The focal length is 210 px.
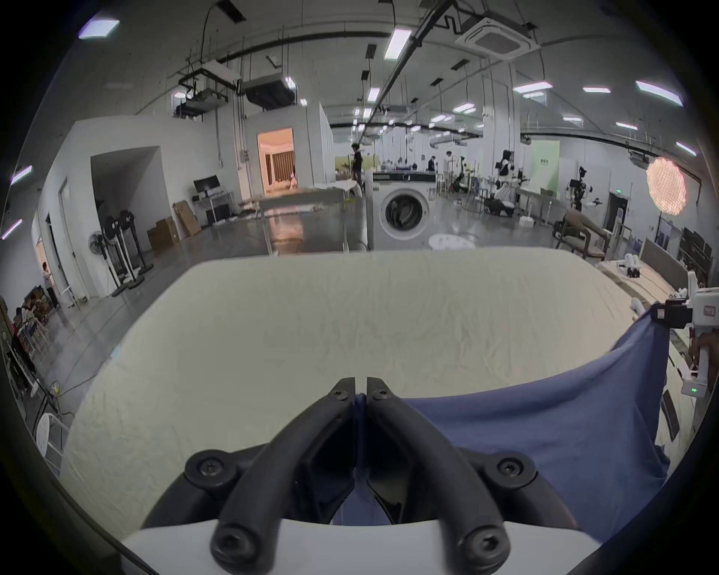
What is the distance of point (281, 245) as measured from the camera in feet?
8.742

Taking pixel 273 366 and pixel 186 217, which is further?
pixel 186 217

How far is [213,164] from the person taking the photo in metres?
4.451

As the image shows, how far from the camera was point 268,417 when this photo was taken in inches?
10.38

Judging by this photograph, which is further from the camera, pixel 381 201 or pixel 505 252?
pixel 381 201

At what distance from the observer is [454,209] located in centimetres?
435.8

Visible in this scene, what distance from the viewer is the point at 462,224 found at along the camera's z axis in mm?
3284

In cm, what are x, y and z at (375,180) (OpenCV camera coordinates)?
(12.7, -90.9, 165.1)

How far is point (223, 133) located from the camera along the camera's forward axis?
4.089 metres

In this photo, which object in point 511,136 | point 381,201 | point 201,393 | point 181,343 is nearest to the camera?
point 201,393

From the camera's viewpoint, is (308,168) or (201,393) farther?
(308,168)

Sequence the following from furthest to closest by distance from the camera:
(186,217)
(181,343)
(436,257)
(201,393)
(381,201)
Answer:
(186,217)
(381,201)
(436,257)
(181,343)
(201,393)

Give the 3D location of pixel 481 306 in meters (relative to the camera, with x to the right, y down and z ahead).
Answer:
(0.301, 0.047, 0.468)

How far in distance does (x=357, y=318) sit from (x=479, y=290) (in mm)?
349

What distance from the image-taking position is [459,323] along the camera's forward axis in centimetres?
42.4

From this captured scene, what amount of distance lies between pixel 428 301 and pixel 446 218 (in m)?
3.637

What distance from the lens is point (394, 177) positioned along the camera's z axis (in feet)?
5.369

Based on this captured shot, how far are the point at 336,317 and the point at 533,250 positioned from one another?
38.57 inches

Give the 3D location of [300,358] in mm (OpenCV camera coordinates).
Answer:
(-108, 130, 366)

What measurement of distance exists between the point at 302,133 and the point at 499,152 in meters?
6.116

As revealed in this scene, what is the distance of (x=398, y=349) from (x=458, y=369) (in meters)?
0.116

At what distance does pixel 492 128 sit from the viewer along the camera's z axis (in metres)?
4.534

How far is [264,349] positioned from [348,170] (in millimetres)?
7053
